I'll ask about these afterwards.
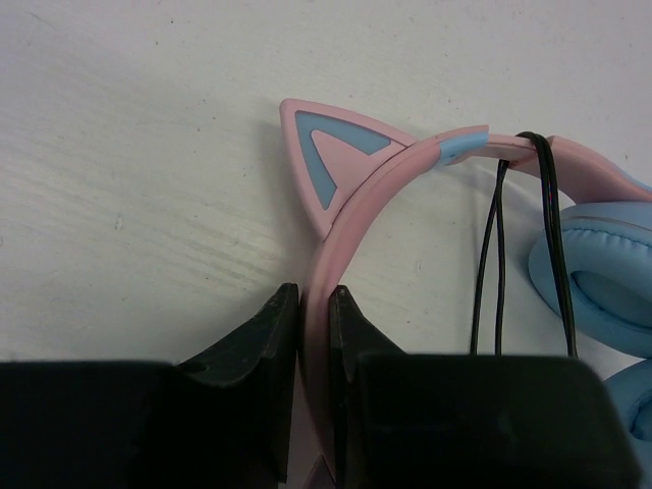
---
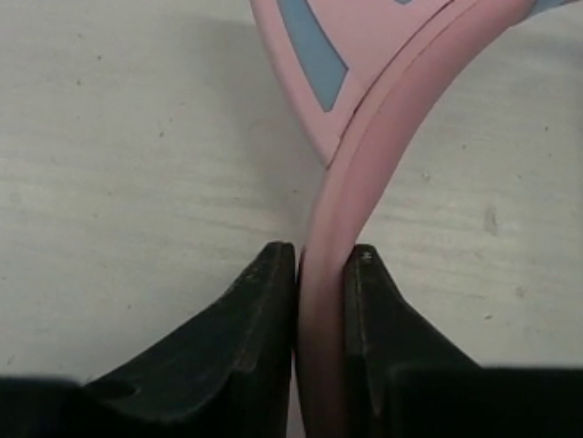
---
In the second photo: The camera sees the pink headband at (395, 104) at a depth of 0.130 m.
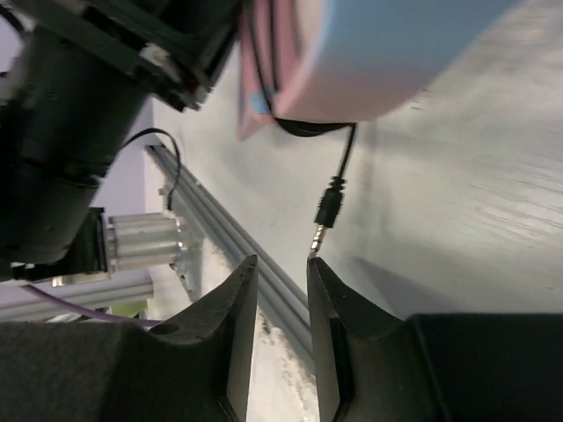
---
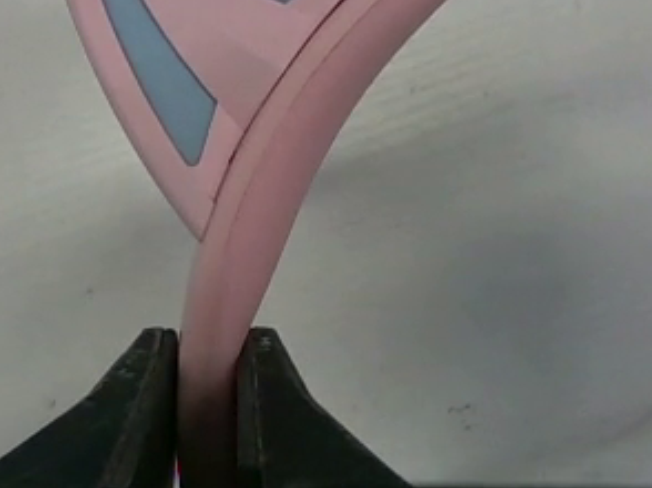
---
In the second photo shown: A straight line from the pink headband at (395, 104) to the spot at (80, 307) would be 0.085 m long.
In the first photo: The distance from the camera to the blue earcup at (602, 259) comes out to 0.165 m.
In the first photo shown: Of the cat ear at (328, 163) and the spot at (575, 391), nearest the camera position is the spot at (575, 391).
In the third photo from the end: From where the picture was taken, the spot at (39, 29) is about 0.170 m away.
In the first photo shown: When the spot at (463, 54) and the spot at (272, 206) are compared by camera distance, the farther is the spot at (463, 54).
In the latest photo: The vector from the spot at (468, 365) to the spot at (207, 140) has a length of 0.182 m.
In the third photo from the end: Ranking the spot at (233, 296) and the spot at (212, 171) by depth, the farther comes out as the spot at (212, 171).
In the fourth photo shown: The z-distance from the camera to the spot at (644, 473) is 0.290 m.
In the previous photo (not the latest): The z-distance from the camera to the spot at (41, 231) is 0.168 m.
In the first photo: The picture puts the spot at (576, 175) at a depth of 0.173 m.
